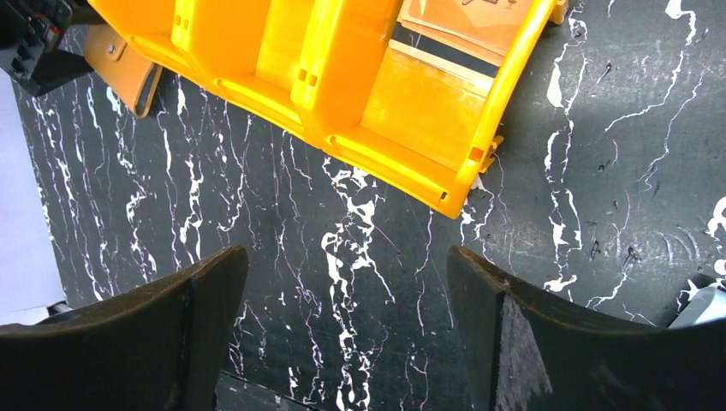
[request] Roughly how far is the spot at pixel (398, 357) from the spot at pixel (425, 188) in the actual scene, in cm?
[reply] 18.2 centimeters
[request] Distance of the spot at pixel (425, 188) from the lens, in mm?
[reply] 259 millimeters
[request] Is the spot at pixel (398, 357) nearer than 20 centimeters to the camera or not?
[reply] no
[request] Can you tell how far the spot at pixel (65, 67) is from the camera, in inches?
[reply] 16.8 inches
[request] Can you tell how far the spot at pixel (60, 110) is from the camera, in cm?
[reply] 52.6 centimeters
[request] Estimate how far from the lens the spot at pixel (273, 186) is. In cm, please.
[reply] 37.5 centimeters
